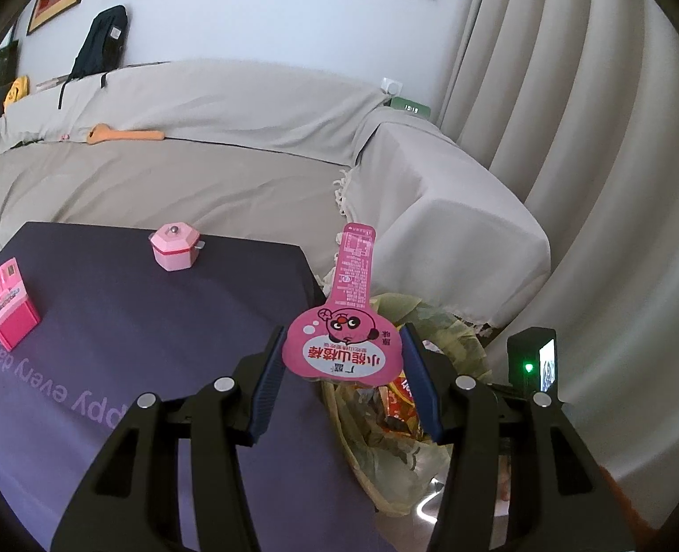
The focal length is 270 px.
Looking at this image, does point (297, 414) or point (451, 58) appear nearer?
point (297, 414)

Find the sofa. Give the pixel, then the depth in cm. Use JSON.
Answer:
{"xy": [212, 179], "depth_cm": 55.3}

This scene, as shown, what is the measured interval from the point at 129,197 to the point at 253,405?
59.5 cm

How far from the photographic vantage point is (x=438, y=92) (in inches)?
35.21

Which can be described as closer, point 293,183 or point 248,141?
point 293,183

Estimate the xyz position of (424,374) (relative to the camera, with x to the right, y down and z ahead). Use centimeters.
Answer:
(2.8, 3.3, 8.4)

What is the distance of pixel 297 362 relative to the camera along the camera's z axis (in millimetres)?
104

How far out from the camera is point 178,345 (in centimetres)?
23.1

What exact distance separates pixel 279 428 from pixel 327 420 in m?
0.046

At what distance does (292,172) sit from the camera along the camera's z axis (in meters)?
0.677

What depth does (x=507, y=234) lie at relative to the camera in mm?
355

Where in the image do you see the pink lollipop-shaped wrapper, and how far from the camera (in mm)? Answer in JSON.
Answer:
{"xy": [345, 338], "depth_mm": 112}

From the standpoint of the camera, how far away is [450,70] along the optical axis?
2.733 ft

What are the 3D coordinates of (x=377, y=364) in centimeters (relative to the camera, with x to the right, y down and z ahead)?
(1.5, 3.6, 10.6)

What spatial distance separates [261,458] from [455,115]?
39.26 inches

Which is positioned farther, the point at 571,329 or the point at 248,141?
the point at 248,141

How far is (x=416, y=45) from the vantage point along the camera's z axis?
0.770 meters

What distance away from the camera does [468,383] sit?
0.074 meters

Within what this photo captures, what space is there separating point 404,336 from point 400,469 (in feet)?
0.663
